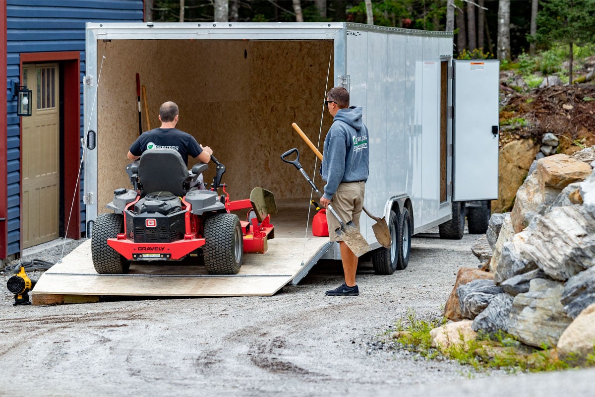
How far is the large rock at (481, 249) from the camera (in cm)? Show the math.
Opposite edges: (476, 239), (487, 261)
Actual span ≈ 20.3 cm
Span in the image = √((487 − 476)² + (261 − 239)²) = 25 px
Focal length ≈ 1820 px
Distance = focal length × actual span ÷ span in the image = 1820 × 20.3 ÷ 25 = 1477.8 cm
